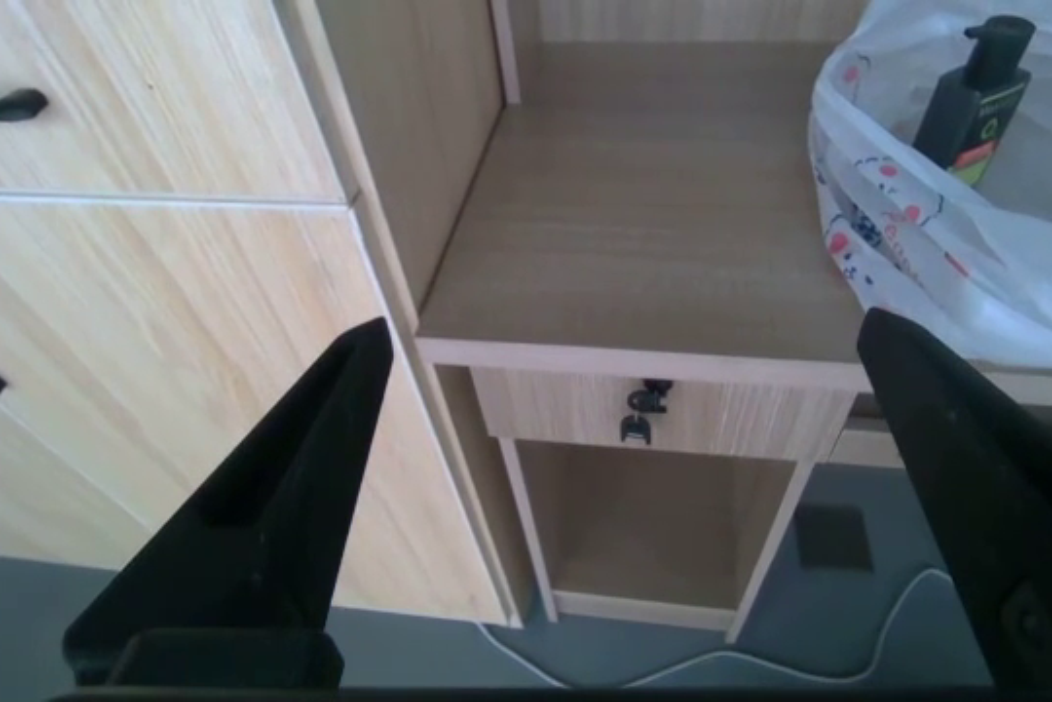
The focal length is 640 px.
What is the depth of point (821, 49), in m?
0.655
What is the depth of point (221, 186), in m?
0.355
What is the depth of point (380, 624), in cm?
97.5
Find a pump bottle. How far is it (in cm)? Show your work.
Location: (969, 108)
Edge pixels: (943, 74), (1014, 110)
Span in the image = sqrt((1014 - 943)**2 + (110 - 74)**2) = 80 px
Real span ~ 5.7 cm
Distance from the camera = focal length * real span / span in the image = 640 * 5.7 / 80 = 45.6 cm
